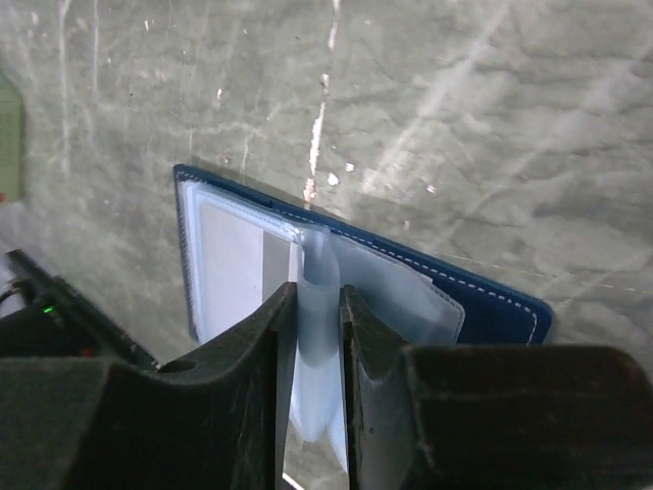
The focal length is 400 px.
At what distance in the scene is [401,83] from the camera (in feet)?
0.369

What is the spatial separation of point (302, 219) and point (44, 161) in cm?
23.4

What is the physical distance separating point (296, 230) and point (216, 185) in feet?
0.163

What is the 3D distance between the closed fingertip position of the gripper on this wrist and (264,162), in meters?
0.053

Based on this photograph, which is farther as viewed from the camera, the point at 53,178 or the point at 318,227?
the point at 53,178

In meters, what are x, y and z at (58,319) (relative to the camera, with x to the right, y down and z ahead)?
(-0.234, 0.065, 0.337)

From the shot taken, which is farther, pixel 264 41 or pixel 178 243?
pixel 178 243

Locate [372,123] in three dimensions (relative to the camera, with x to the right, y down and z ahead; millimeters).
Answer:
(12, -36, 122)

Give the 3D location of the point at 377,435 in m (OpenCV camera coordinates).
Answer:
(0.006, 0.027, 0.055)

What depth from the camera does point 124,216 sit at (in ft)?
0.781

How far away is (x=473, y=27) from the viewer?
9.7cm

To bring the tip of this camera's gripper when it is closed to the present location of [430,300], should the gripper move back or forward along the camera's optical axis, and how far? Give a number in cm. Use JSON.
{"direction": "back", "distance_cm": 1.8}

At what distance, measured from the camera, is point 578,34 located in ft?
0.283

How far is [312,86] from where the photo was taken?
0.130 metres

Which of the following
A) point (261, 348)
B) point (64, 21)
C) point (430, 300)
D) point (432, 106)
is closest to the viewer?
point (261, 348)

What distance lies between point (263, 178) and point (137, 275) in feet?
0.492

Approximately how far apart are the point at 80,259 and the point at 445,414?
1.134 ft

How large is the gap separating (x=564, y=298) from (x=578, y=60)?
0.060 meters

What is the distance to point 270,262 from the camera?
0.552 ft

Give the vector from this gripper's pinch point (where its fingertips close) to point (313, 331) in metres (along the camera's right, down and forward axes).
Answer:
(-0.005, 0.018, 0.007)

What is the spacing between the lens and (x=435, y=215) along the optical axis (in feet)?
0.400

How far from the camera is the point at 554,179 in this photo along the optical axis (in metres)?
0.099

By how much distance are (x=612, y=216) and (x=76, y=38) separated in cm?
24.0

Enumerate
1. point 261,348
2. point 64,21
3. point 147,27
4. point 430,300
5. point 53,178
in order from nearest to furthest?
point 261,348 → point 430,300 → point 147,27 → point 64,21 → point 53,178

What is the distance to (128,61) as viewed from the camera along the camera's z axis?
0.180m

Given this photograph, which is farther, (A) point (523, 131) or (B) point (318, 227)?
(B) point (318, 227)

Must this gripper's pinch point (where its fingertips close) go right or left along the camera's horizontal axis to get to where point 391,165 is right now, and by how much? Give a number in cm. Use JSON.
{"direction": "right", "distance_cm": 2.1}
